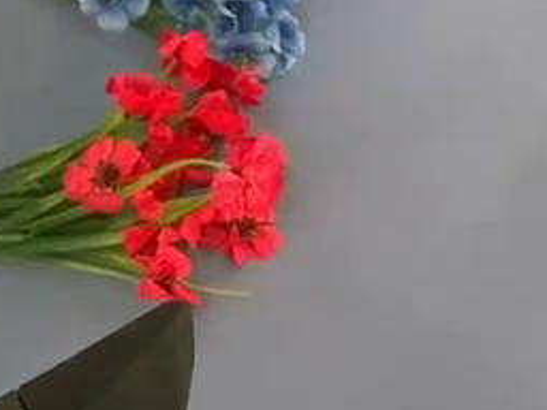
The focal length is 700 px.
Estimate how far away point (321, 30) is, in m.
0.384
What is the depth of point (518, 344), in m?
0.303
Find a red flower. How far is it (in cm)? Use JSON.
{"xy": [110, 163], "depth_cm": 30.9}
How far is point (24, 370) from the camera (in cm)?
31.9
